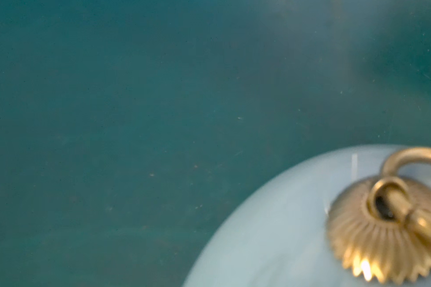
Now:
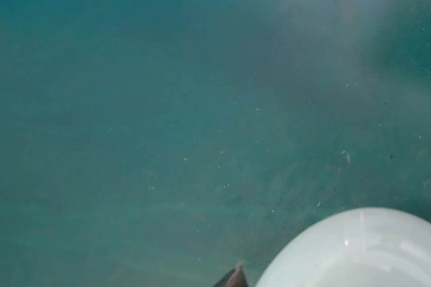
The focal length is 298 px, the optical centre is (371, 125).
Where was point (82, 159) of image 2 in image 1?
[28, 174]
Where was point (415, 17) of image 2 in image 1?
[414, 22]
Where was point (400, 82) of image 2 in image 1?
[399, 90]
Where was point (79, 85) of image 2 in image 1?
[35, 89]
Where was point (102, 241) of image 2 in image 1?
[41, 276]
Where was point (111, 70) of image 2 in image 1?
[74, 74]
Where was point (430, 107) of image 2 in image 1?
out of view
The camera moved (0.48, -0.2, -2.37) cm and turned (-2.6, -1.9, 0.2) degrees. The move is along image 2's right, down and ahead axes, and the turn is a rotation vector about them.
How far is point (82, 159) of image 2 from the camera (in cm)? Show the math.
Same point in image 1: (28, 174)
Lens distortion: small
Without the rotation = (28, 174) rotated by (2.6, 1.9, -0.2) degrees = (52, 160)
Shift in x = 52 - 82 = -30 px
Pixels from centre = 52 - 371 = -319 px
Depth = (focal length · move right - pixels from centre · move ahead) / shift = (298 · 0.48 - (-319) · (-2.37)) / (-30) = (143.04 - 756.03) / (-30) = -612.99 / (-30) = 20.4 cm
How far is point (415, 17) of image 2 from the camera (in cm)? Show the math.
Same point in image 1: (414, 22)
Lens distortion: small, but non-square pixels can throw off triangulation
Depth ≈ 28.9 cm
